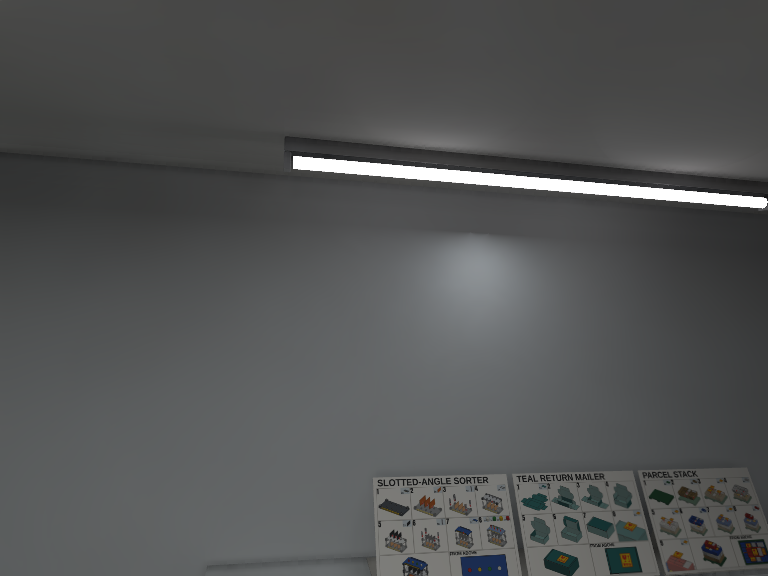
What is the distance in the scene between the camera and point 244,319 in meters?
1.53

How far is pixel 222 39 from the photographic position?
0.64 metres

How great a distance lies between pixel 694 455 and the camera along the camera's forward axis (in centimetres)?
182.9

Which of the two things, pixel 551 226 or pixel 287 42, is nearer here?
pixel 287 42

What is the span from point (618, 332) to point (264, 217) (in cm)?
120.3

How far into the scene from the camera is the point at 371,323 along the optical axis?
1.60m

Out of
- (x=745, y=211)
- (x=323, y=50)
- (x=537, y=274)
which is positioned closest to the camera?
(x=323, y=50)

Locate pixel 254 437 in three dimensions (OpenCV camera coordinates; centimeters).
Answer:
(-37.8, 43.7, 154.2)

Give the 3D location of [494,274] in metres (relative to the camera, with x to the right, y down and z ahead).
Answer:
(0.349, -0.043, 1.668)

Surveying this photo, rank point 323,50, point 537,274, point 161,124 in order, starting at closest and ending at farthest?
point 323,50, point 161,124, point 537,274

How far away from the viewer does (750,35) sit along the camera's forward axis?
572 mm

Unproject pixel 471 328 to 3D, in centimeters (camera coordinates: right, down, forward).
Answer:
(27.5, 12.7, 165.9)

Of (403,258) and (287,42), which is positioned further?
(403,258)

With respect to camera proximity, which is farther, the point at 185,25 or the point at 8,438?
the point at 8,438

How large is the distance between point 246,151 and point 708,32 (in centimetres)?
96.0

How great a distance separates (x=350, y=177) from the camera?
1.52 meters

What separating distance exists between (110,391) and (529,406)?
1.26 metres

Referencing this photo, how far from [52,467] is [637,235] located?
6.234 feet

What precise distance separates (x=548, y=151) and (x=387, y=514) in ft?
3.53

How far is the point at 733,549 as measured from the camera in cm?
166.0

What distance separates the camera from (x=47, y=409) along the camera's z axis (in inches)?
56.50

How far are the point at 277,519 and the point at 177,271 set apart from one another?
78.3cm

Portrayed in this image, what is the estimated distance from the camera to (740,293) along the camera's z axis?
1844mm
